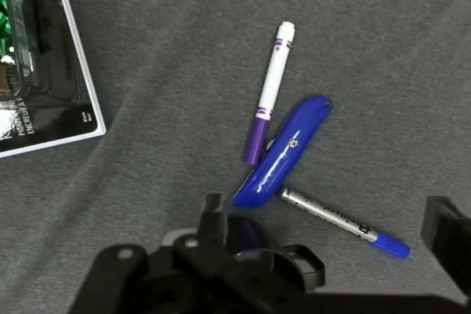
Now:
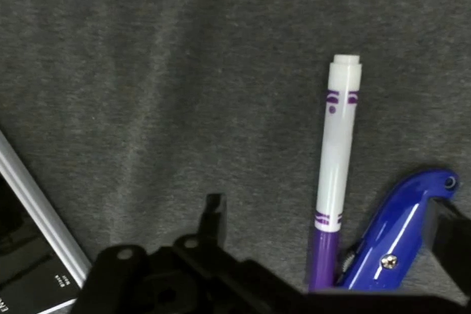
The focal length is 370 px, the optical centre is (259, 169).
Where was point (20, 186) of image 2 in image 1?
[80, 44]
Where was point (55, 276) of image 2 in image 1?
[82, 112]
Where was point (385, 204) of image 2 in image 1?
[296, 110]
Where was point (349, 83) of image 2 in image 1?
[288, 36]
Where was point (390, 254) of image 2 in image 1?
[295, 137]
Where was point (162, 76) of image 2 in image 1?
[186, 7]
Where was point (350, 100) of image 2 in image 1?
[287, 45]
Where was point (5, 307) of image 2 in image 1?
[32, 130]
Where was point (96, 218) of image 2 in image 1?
[116, 86]
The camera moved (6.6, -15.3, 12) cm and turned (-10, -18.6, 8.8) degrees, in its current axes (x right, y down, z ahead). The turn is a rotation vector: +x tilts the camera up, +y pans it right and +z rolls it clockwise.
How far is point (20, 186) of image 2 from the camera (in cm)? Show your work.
Same point in image 1: (80, 44)
Lens distortion: small
Without the rotation = (80, 44) rotated by (10, 18.6, -8.8) degrees = (184, 4)
Parallax in y = 4 - 186 = -182 px
Pixels from centre = 4 - 169 = -165 px
Depth = (focal length · move down - pixels from centre · move ahead) / parallax = (370 · (-15.3) - (-165) · 12) / (-182) = (-5661 - (-1980)) / (-182) = -3681 / (-182) = 20.2 cm
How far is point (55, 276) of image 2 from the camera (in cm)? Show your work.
Same point in image 1: (82, 112)
Lens distortion: small
Without the rotation = (82, 112) rotated by (10, 18.6, -8.8) degrees = (199, 70)
Parallax in y = 70 - 276 = -206 px
Pixels from centre = 70 - 169 = -99 px
Depth = (focal length · move down - pixels from centre · move ahead) / parallax = (370 · (-15.3) - (-99) · 12) / (-206) = (-5661 - (-1188)) / (-206) = -4473 / (-206) = 21.7 cm
